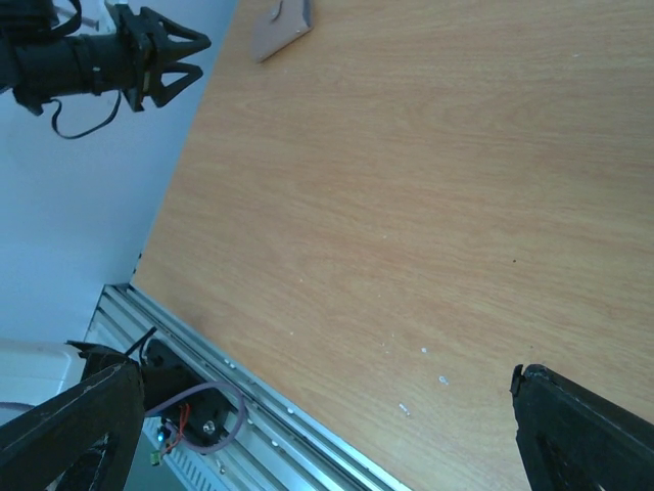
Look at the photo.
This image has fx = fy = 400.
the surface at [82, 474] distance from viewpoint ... 8.0 cm.
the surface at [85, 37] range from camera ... 40.7 cm.
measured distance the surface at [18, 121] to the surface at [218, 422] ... 52.0 cm.
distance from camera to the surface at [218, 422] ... 47.7 cm.
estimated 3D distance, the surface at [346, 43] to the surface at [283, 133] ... 14.1 cm.
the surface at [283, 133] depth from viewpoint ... 54.8 cm.
